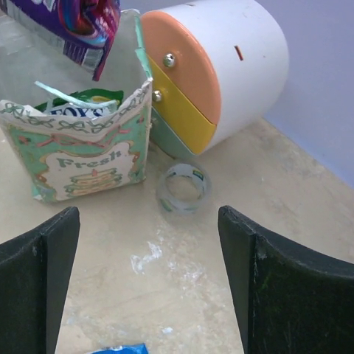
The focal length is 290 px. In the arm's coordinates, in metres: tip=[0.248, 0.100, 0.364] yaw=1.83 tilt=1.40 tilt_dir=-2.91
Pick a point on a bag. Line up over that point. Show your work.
Bag: pixel (88, 158)
Spot straight below the gripper: (116, 297)
Gap right in the image ≈ -0.051 m
Gap up in the image ≈ 0.146 m
Image right, in the arm's axes = (cos(yaw), sin(yaw)) = (cos(1.83), sin(1.83)) = (-0.256, 0.967)
Image up, in the arm's axes = (-sin(yaw), cos(yaw)) = (-0.967, -0.256)
Move = gap right · image right + gap up · image up = -0.051 · (-0.256, 0.967) + 0.146 · (-0.967, -0.256) = (-0.128, -0.087) m
New position = tip + move = (0.248, 0.100) + (-0.128, -0.087) = (0.120, 0.013) m
Length of the move = √((-0.128)² + (-0.087)²) = 0.155 m
Lined up before moving (within 0.02 m)? 0.155 ≥ 0.02, so no
